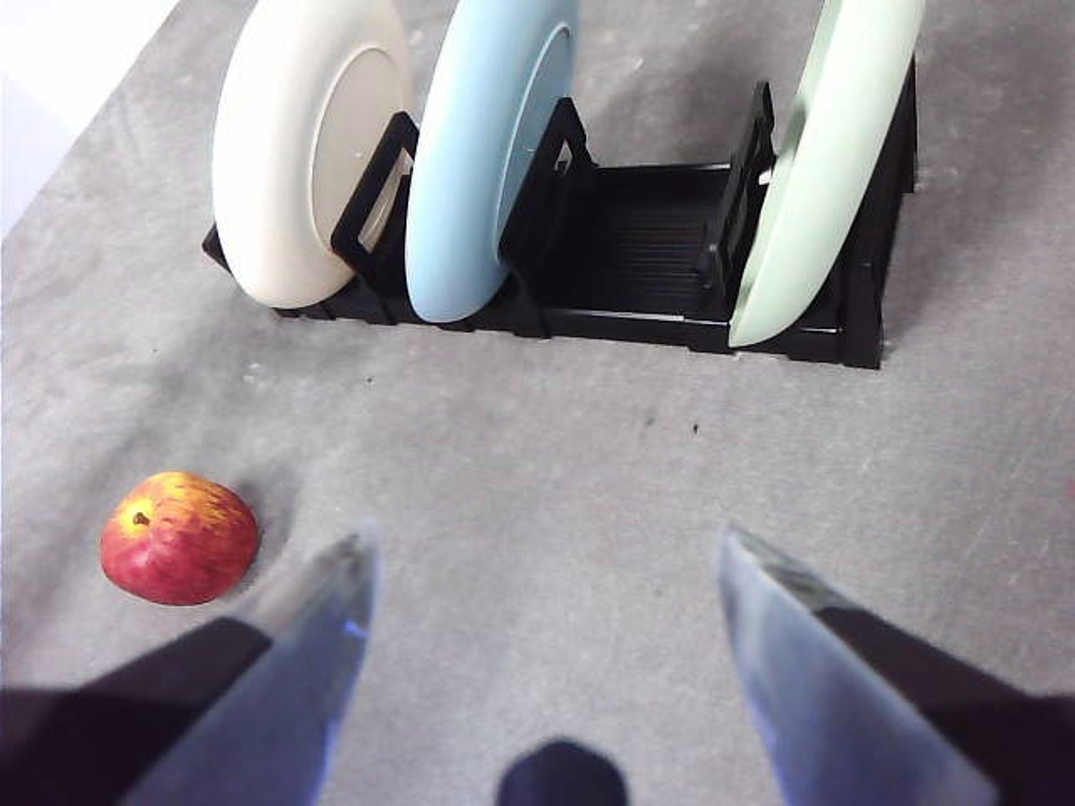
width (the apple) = 3 inches
